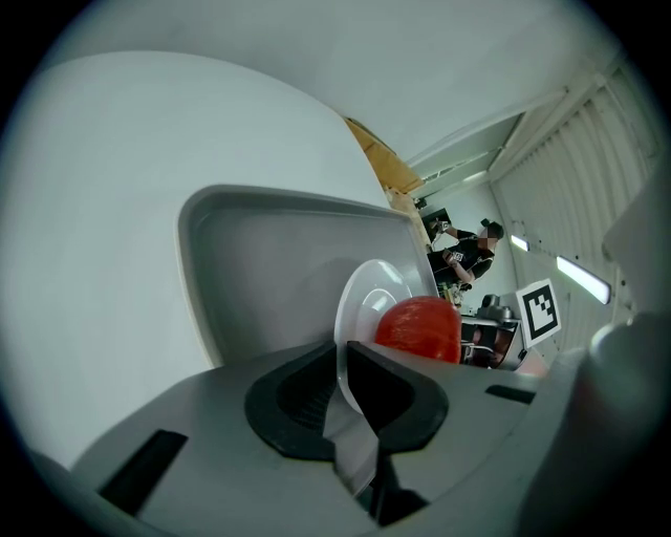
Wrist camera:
Pick the farther one: the spot at pixel 275,171 or the spot at pixel 298,276.
[A] the spot at pixel 298,276
[B] the spot at pixel 275,171

B

What's the depth of the spot at pixel 273,218 in this frame?
[A] 0.22 m
[B] 0.05 m
[C] 0.48 m
[D] 0.10 m

D

Tell me the distance from the viewpoint to the spot at pixel 467,167.
[A] 2.25 m
[B] 1.11 m

A

I wonder if the spot at pixel 308,246 is further away from the camera than the spot at pixel 401,253.
[A] No
[B] Yes

A

What is the distance between the camera and the spot at pixel 476,211?
[A] 3.30 m
[B] 1.65 m

A

